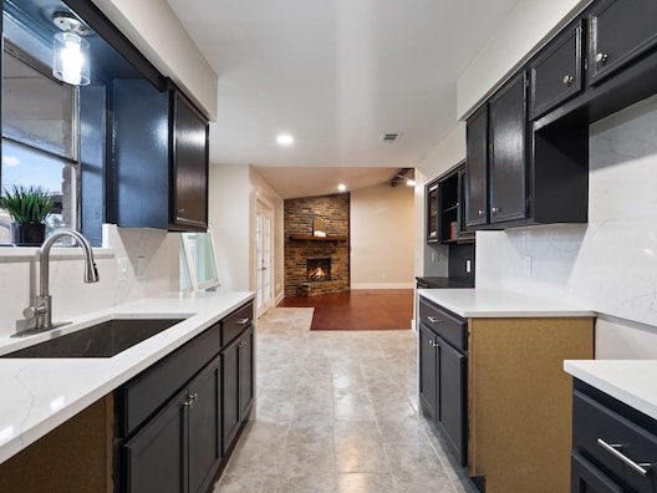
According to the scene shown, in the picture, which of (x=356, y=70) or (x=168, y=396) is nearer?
(x=168, y=396)

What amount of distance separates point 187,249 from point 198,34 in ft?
10.00

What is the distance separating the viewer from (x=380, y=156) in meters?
4.80

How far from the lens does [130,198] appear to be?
200cm

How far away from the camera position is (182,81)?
2.03m

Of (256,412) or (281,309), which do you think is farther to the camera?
(281,309)

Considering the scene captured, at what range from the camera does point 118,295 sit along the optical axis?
6.55 ft

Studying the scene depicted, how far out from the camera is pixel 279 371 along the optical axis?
11.9 feet

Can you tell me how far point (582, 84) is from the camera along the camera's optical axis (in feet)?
4.55

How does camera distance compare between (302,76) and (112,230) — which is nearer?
(112,230)

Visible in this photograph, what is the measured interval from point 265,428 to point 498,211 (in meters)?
2.11

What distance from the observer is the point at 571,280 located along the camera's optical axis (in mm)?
1850

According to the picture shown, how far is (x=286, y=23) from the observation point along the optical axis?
198 cm

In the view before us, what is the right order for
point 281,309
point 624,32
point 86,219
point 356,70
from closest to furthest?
point 624,32 < point 86,219 < point 356,70 < point 281,309

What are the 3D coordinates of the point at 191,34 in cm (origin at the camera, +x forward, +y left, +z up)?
(209, 80, 124)

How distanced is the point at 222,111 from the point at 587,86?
281 centimetres

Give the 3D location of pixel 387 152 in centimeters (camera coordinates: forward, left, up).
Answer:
(461, -78, 123)

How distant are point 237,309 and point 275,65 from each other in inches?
64.8

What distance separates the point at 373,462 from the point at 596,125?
2.17 meters

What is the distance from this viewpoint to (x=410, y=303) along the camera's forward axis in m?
8.27

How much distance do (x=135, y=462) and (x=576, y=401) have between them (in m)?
1.26

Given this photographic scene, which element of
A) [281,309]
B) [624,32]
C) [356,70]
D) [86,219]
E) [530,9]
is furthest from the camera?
[281,309]

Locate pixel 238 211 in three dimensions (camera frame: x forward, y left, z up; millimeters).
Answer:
(5403, 1353, 536)
